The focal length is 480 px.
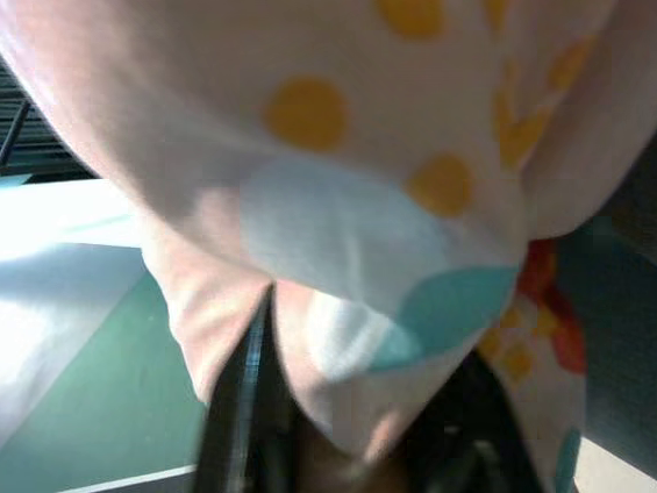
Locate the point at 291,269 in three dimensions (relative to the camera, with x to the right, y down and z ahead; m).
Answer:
(-0.005, 0.003, 0.065)

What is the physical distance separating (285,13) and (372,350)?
0.046 m

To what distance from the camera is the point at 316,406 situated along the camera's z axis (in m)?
0.065

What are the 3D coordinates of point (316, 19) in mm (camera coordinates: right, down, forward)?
(-2, -30, 61)

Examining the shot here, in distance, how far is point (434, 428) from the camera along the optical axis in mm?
67

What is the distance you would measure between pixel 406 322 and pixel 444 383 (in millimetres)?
12

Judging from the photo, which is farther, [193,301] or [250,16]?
[193,301]

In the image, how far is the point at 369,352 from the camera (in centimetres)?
6.3

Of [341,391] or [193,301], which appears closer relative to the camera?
[341,391]

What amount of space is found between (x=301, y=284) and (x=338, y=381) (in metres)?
0.014

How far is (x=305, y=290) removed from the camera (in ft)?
0.221

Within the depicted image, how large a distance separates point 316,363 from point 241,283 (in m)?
0.047

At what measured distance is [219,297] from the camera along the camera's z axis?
0.116 metres

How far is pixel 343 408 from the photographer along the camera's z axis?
0.065m

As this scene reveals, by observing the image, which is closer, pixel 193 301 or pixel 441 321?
pixel 441 321

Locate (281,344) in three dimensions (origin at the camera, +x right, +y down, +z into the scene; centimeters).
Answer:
(-0.7, 1.4, 6.7)

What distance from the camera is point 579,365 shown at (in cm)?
10.7

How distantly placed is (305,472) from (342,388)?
0.014 m

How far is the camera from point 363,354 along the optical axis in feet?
0.206

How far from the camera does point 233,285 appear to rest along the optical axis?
110mm
